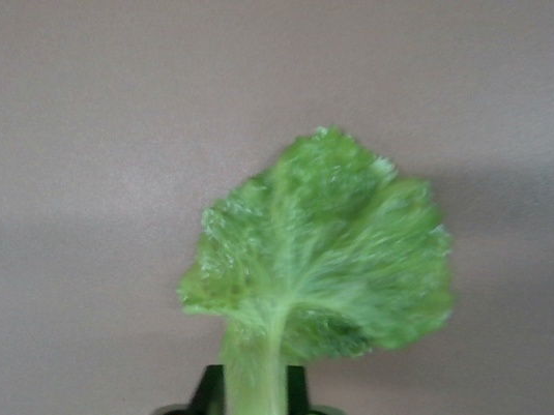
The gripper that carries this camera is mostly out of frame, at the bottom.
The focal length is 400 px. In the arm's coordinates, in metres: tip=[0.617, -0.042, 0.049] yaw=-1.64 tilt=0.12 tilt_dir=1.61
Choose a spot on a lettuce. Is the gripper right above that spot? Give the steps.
Lettuce: pixel (322, 255)
Where the gripper would land: (256, 396)
Offset right in the image: about 0.029 m
Offset up in the image: about 0.059 m
Image right, in the arm's axes = (cos(yaw), sin(yaw)) = (cos(-1.64), sin(-1.64)) = (-0.069, -0.998)
Image up, in the arm's axes = (-sin(yaw), cos(yaw)) = (0.998, -0.069)
Move = offset right * image right + offset up * image up = 0.029 * (-0.069, -0.998) + 0.059 * (0.998, -0.069) = (0.057, -0.033) m
Target = tip + move = (0.617, -0.042) + (0.057, -0.033) = (0.674, -0.075) m
Distance to move = sqrt(0.057^2 + (-0.033)^2) = 0.066 m
Lined up (within 0.02 m)? 0.066 >= 0.02, so no
